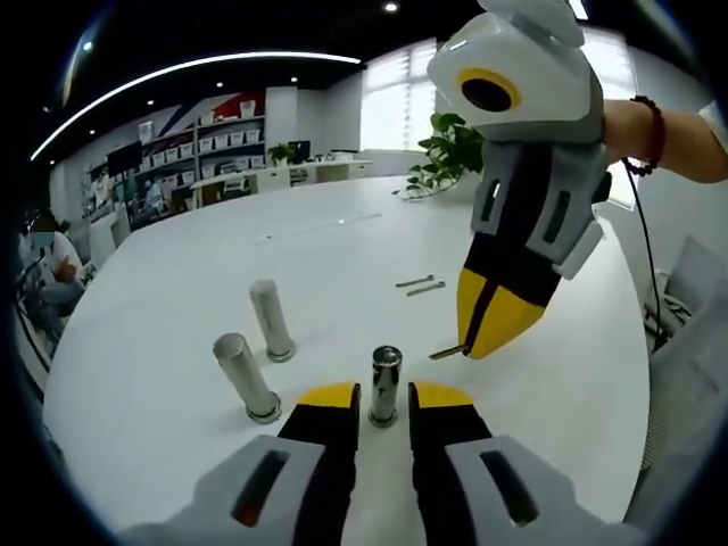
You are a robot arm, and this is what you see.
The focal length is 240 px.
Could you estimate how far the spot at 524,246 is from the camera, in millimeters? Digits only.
102
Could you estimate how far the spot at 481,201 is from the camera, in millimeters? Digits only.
128
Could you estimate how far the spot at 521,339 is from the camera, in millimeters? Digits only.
200
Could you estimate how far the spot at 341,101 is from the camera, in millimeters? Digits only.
4018
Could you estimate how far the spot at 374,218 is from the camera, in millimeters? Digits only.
515
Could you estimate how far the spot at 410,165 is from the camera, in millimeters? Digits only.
3179
